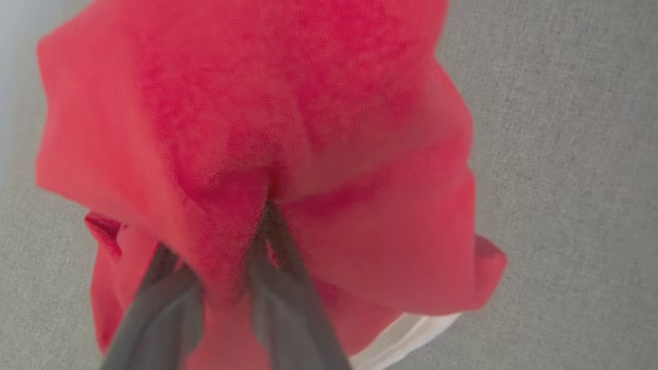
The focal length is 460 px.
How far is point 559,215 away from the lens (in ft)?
0.912

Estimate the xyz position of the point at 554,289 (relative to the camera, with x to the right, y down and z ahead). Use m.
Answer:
(0.123, 0.058, 0.275)

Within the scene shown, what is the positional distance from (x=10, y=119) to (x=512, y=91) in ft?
1.610

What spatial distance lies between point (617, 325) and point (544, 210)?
7.3cm

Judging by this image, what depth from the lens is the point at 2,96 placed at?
443mm

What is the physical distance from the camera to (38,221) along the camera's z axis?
32.4 centimetres

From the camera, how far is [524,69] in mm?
286

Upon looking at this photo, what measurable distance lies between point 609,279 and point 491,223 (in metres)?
0.069

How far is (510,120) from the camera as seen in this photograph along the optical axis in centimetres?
28.3

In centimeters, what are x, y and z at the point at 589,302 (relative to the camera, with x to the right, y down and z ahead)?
(14.1, 6.4, 27.5)

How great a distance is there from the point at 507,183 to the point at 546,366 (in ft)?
0.337

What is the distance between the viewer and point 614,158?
0.281 metres

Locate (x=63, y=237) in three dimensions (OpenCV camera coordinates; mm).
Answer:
(-198, 40, 317)

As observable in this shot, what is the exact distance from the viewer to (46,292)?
1.030 feet

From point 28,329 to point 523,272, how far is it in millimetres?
339

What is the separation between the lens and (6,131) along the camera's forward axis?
0.461m

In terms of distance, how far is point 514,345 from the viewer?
0.273 meters

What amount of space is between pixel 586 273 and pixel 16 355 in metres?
0.386
